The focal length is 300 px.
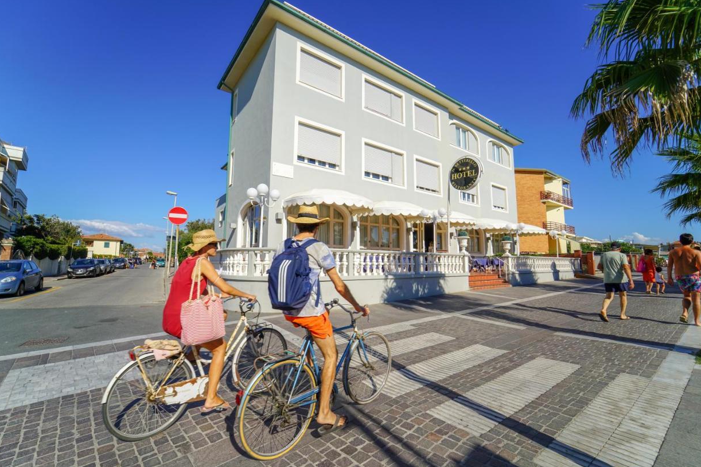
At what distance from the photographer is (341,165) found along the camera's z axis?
1304 cm

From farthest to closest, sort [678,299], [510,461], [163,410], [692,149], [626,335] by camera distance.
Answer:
1. [678,299]
2. [692,149]
3. [626,335]
4. [163,410]
5. [510,461]

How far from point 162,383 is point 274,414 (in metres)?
1.04

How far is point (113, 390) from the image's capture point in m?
2.50

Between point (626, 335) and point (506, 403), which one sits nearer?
point (506, 403)

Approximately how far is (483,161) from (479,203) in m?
3.09

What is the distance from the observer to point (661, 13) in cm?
467

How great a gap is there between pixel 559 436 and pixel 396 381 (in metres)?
1.70

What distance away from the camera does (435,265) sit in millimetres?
12255

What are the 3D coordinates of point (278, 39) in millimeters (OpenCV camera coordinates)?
(-2795, -7516, 11603)

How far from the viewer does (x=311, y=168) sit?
12107mm

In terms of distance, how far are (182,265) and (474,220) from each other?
1599cm

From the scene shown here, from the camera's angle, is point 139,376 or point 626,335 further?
point 626,335

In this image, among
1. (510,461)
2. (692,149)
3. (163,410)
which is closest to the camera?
(510,461)

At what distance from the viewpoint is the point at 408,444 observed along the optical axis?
258 centimetres

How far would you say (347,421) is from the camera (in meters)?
2.96

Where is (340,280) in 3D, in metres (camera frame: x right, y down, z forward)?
(-0.09, 0.41, 2.69)

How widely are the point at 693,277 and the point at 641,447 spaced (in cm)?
637

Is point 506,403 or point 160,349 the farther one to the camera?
point 506,403

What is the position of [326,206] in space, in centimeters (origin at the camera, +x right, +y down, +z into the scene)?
(-107, -118, 1315)

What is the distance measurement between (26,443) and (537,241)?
1465 inches

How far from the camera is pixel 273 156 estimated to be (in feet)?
36.7

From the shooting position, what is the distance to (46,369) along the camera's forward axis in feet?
13.9
